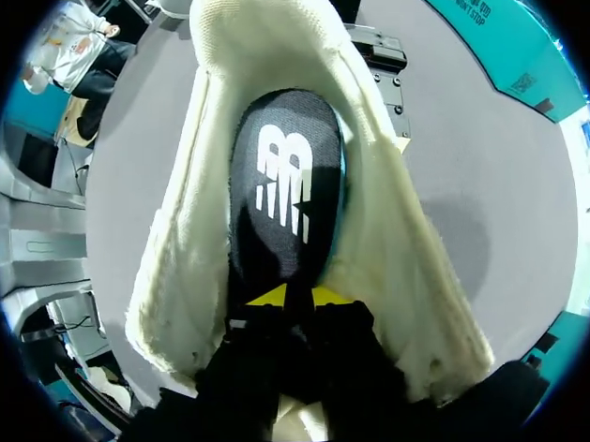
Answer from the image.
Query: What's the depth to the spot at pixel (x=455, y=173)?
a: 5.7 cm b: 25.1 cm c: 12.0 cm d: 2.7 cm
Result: c
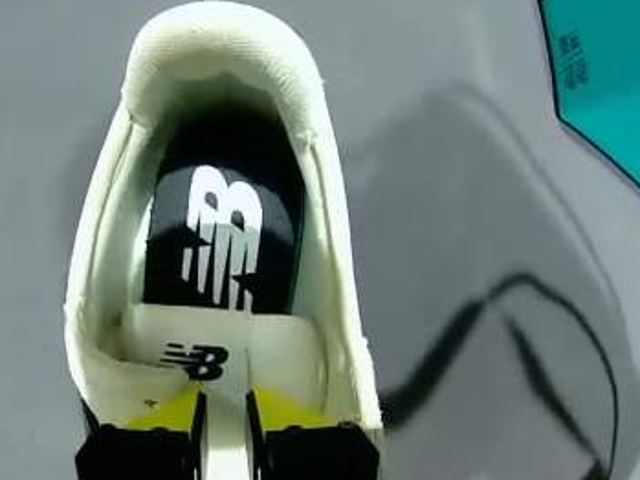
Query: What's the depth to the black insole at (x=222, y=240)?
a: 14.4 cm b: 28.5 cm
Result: a
